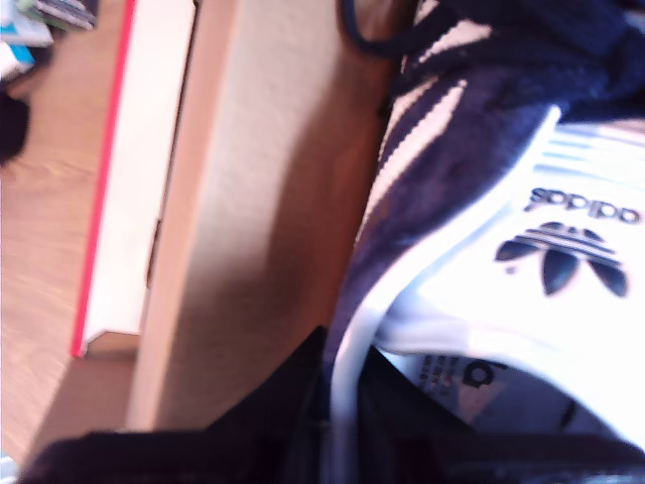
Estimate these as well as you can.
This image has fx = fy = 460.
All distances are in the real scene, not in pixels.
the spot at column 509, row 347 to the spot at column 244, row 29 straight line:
3.7 in
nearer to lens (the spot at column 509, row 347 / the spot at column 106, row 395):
the spot at column 509, row 347
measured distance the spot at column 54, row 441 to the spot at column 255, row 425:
8.0 in
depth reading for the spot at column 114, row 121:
11.4 in
